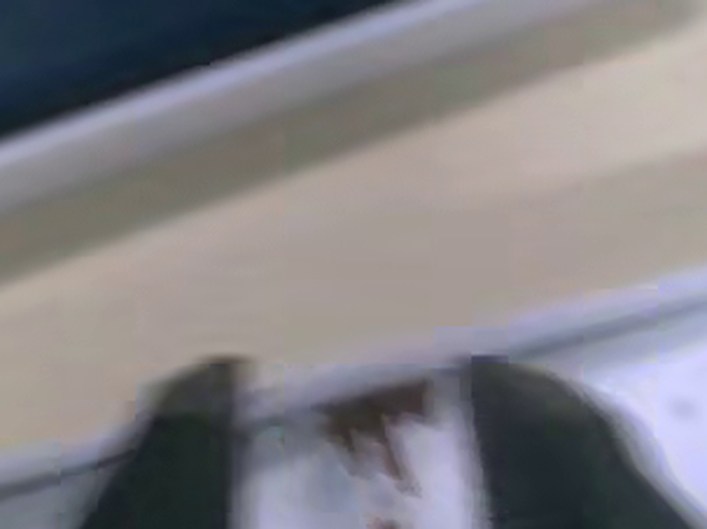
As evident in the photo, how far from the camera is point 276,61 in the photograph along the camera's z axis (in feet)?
0.442

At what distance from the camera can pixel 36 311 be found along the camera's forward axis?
13.2 centimetres

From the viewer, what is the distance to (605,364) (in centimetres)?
13.4

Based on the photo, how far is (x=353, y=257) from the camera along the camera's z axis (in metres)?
0.142

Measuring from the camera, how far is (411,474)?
115mm

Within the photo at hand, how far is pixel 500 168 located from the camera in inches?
5.87

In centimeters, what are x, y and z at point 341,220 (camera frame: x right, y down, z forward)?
(-0.2, -0.7, 14.3)

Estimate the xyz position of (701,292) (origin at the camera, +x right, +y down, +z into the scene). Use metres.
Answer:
(0.051, 0.004, 0.141)

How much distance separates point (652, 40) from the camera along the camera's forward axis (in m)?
0.159

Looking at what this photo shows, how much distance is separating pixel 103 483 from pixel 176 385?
16 mm

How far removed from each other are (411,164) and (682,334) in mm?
48

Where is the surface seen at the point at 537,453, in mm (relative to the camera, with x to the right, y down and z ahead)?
(16, 16, 79)

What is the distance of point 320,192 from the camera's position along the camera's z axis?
14.3cm

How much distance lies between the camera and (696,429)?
0.135 meters
